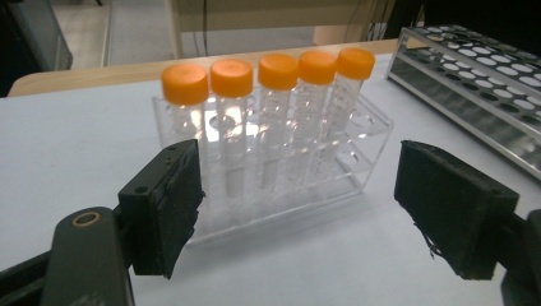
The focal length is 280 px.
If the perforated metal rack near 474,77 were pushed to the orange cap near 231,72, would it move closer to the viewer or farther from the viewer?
closer
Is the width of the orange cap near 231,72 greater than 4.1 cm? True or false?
False
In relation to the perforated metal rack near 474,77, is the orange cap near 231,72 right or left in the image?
left
